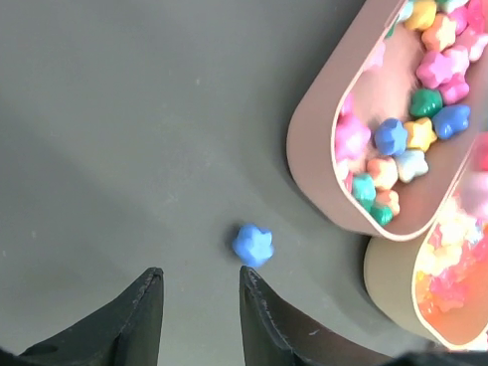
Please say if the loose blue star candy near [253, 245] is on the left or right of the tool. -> Right.
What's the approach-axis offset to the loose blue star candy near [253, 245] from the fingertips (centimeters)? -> 4.7 centimeters.
